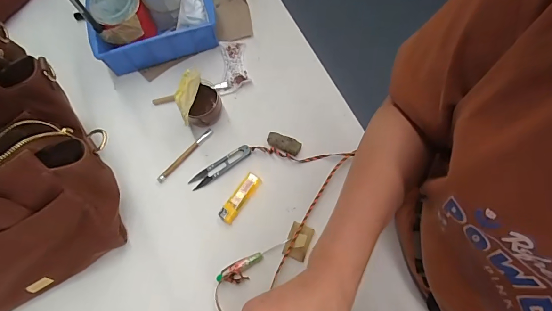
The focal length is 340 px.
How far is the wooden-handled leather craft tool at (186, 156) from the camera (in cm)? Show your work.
Opposite edges: (158, 181), (211, 129)
Actual span parallel to the image plane ~ 11.4 cm
Span in the image = sqrt((211 - 158)**2 + (181 - 129)**2) = 74 px
Depth = focal length * actual span / span in the image = 340 * 11.4 / 74 = 52.4 cm
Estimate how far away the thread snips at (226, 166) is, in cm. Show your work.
Opposite edges: (188, 184), (249, 146)
Actual span parallel to the image plane ~ 10.7 cm
Span in the image = sqrt((249 - 188)**2 + (184 - 146)**2) = 72 px
Depth = focal length * actual span / span in the image = 340 * 10.7 / 72 = 50.5 cm
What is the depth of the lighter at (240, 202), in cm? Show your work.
Opposite edges: (256, 175), (222, 220)
Actual span parallel to the image plane ~ 8.1 cm
Span in the image = sqrt((256 - 222)**2 + (220 - 175)**2) = 56 px
Depth = focal length * actual span / span in the image = 340 * 8.1 / 56 = 49.2 cm
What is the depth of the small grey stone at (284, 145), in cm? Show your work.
Opposite edges: (267, 137), (300, 149)
Actual span parallel to the image plane ~ 5.4 cm
Span in the image = sqrt((300 - 267)**2 + (149 - 137)**2) = 35 px
Depth = focal length * actual span / span in the image = 340 * 5.4 / 35 = 52.5 cm
